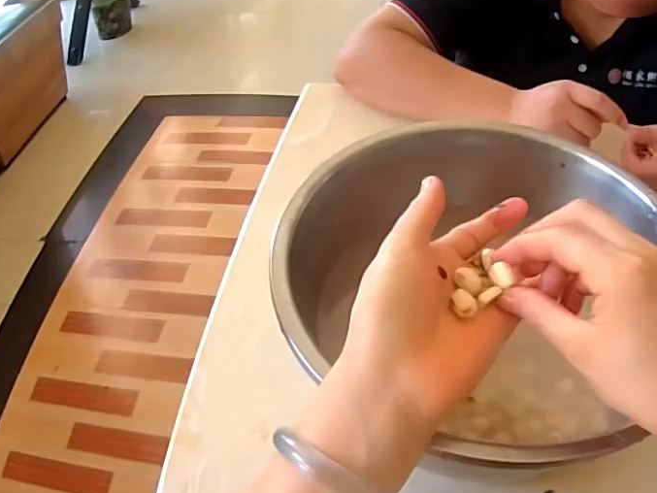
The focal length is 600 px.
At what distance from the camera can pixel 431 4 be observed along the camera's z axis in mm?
715

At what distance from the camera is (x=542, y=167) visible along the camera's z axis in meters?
0.452

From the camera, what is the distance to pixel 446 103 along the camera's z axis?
2.070ft

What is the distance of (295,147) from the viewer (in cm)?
66.1

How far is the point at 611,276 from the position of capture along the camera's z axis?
236mm

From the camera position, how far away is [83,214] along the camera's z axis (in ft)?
10.736

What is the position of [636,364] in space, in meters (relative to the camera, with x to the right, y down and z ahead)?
(0.132, 0.048, 0.228)

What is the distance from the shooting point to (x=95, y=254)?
1604 mm

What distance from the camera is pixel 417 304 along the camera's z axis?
0.273 m

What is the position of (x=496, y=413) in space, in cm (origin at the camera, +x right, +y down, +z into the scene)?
(11.2, 11.2, 37.7)

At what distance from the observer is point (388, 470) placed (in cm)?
25.1
